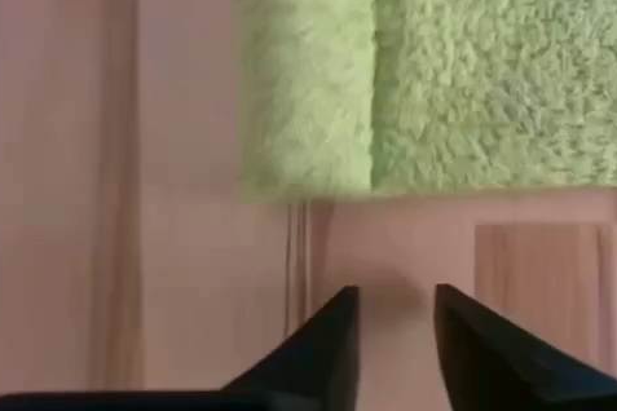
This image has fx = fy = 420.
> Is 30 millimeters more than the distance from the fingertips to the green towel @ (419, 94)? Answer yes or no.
No.
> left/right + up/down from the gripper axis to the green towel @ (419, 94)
Right by 5 millimeters; up by 50 millimeters.
